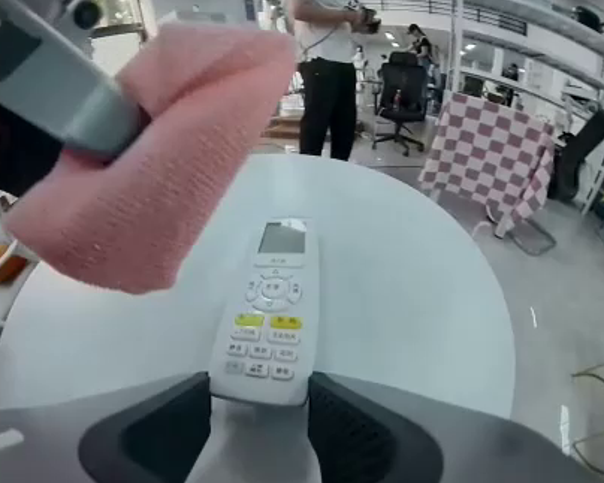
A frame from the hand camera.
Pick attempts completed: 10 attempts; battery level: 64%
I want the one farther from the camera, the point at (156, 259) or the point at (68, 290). the point at (68, 290)
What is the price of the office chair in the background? The photo cannot show its price.
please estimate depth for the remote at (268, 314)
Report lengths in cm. about 9.6 cm
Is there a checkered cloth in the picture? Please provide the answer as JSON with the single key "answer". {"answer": "yes"}
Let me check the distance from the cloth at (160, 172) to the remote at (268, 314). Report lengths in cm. about 7.5 cm
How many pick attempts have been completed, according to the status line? 10 attempts
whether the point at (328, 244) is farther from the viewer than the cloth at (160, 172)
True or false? true
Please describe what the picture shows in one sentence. A white remote control lies on a round white table between the jaws of a gripper, while another gripper at the left holds a pink cloth and people and an office chair are visible in the room behind.
